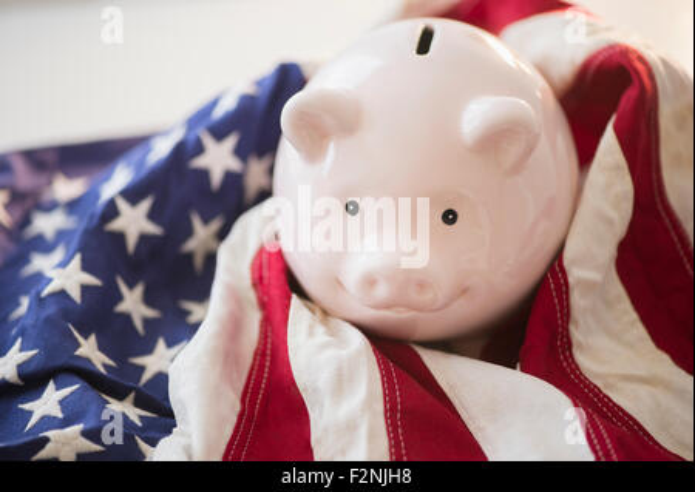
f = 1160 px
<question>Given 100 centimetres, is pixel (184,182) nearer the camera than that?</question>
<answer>Yes</answer>
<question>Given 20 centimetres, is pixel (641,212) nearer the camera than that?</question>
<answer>No</answer>
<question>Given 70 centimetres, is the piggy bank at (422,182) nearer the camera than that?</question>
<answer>Yes</answer>
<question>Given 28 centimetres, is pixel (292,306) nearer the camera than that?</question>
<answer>No</answer>
